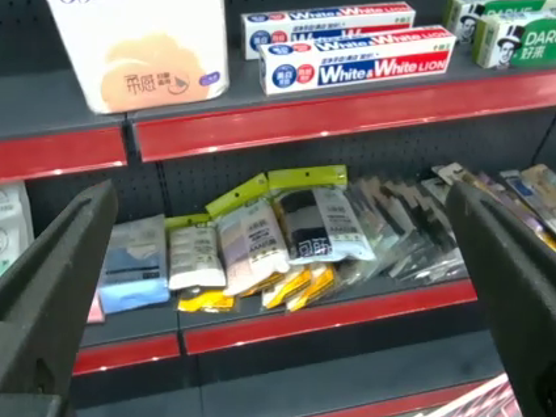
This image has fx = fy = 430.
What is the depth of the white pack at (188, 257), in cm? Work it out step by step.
Real span ≈ 8.4 cm
Endpoints: (171, 259), (217, 255)
Span in pixels = √((217 − 171)² + (259 − 255)²) = 46 px
Depth = focal length × real span ÷ span in pixels = 430 × 8.4 ÷ 46 = 78.5 cm
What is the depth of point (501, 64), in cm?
48.5
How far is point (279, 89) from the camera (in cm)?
45.8
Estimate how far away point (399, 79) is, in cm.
47.6
